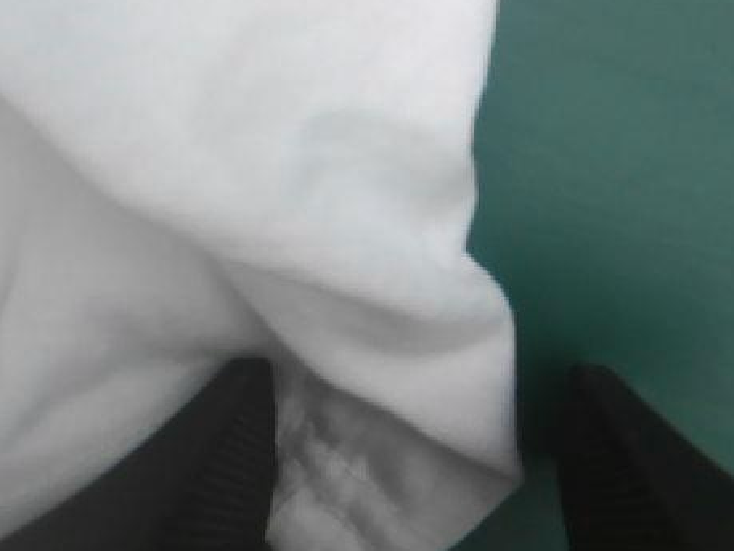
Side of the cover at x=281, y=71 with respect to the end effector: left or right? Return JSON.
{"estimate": "left"}
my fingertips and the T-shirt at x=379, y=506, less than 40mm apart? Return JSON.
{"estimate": true}
